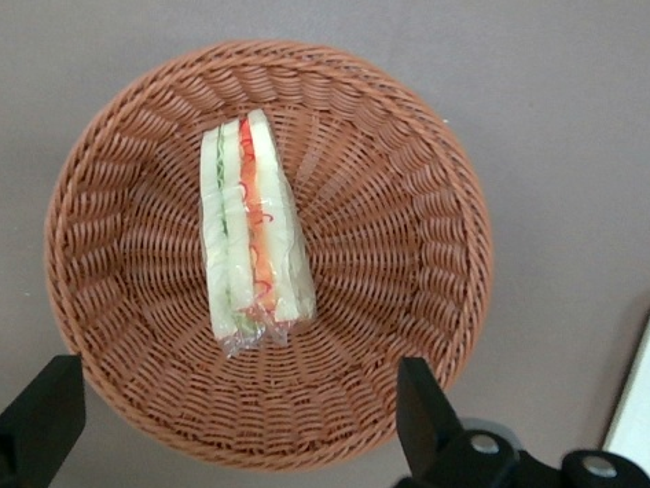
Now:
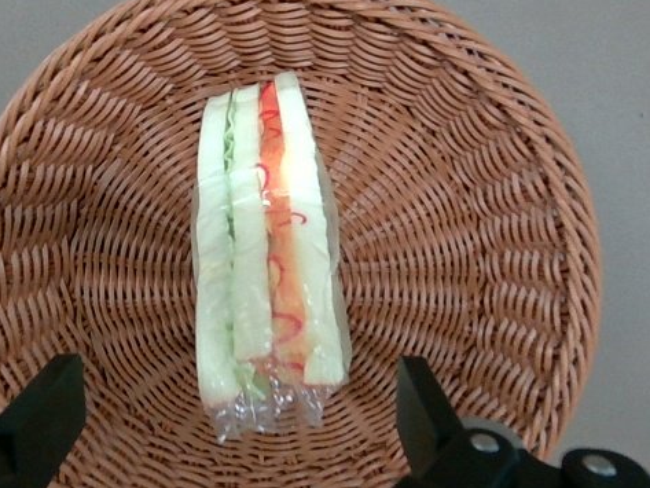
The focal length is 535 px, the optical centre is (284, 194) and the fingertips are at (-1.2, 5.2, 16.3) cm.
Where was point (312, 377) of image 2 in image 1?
[279, 317]
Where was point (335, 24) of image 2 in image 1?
[285, 75]
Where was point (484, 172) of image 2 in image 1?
[408, 164]
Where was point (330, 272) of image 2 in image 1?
[287, 252]
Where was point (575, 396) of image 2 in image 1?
[480, 319]
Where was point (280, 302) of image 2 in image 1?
[257, 273]
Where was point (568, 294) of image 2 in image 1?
[468, 248]
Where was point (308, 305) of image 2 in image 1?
[273, 274]
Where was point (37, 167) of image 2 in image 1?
[92, 195]
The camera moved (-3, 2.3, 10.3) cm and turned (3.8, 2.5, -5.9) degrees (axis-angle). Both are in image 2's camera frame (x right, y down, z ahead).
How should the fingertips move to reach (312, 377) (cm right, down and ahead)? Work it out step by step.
Same point in image 1: (279, 317)
Lens distortion: small
With the camera's turn undone = (279, 317) rotated by (-3.8, -2.5, 5.9) degrees = (241, 353)
Shift in x = 241 − 312 = -71 px
Pixels from centre = 241 − 284 = -43 px
Depth = (focal length × move right − pixels from centre × move ahead) / shift = (535 × (-3) − (-43) × 10.3) / (-71) = (-1605 − (-442.9)) / (-71) = -1162.1 / (-71) = 16.4 cm
Right of the camera = (x − centre x) × depth / focal length = (312 − 284) × 16.4 / 535 = 0.9 cm
Down from the camera = (y − centre y) × depth / focal length = (377 − 194) × 16.4 / 535 = 5.6 cm
From the fingertips = (right, down, depth) − fingertips = (0.9, 5.6, 16.4) − (-1.2, 5.2, 16.3) = (2.1, 0.4, 0.1) cm
Between the fingers? maybe
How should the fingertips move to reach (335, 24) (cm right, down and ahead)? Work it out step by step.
Same point in image 1: (285, 75)
Lens distortion: small
With the camera's turn undone = (285, 75) rotated by (-3.8, -2.5, 5.9) degrees = (272, 111)
Shift in y = 111 − 24 = 87 px
Pixels from centre = 111 − 194 = -83 px
Depth = (focal length × move down − pixels from centre × move ahead) / shift = (535 × 2.3 − (-83) × 10.3) / 87 = (1230.5 − (-854.9)) / 87 = 2085.4 / 87 = 24.0 cm
Right of the camera = (x − centre x) × depth / focal length = (335 − 284) × 24.0 / 535 = 2.3 cm
Down from the camera = (y − centre y) × depth / focal length = (24 − 194) × 24.0 / 535 = -7.6 cm
From the fingertips = (right, down, depth) − fingertips = (2.3, -7.6, 24.0) − (-1.2, 5.2, 16.3) = (3.5, -12.8, 7.7) cm
Between the fingers? no
